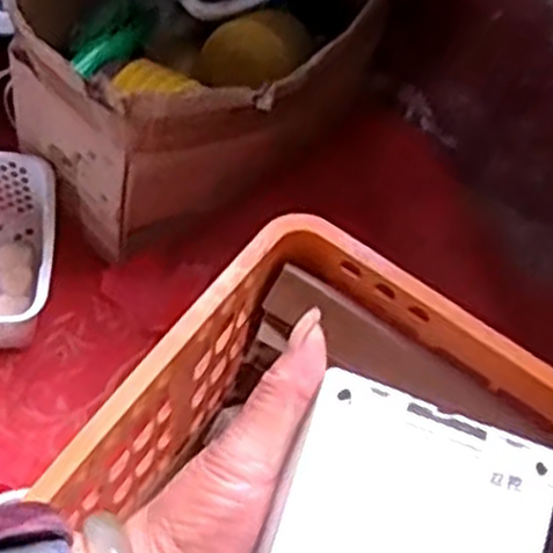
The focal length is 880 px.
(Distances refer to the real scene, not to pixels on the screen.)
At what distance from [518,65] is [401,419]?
69.8 cm

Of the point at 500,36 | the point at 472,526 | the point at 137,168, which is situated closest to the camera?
the point at 472,526

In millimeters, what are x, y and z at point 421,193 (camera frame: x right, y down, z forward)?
(170, -99, 1069)

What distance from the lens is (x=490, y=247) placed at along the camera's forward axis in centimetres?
105.3

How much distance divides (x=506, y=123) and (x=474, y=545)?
0.737 meters

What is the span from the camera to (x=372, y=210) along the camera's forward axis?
1071mm

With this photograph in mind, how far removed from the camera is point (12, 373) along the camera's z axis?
861mm

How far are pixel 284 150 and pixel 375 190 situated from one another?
0.170m

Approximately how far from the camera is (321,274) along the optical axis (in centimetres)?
66.8

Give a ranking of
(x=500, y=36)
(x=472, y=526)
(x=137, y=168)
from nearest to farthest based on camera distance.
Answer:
(x=472, y=526) → (x=137, y=168) → (x=500, y=36)

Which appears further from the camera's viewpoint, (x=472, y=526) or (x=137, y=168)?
(x=137, y=168)

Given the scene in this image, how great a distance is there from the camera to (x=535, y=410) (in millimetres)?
643

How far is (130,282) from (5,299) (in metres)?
0.135

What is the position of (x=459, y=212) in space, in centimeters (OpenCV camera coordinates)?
(21.4, -7.5, 106.4)

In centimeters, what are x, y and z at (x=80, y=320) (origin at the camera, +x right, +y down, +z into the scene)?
(-20.4, 4.6, 89.8)

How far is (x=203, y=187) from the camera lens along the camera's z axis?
0.900 meters

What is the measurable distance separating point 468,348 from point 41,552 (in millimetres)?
419

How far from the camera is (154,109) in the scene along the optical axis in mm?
711

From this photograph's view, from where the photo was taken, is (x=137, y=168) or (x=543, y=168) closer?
(x=137, y=168)

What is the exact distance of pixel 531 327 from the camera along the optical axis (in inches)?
40.21

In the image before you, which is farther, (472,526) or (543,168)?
(543,168)

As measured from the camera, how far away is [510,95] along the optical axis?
961 mm

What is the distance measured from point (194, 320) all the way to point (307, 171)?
47.4cm
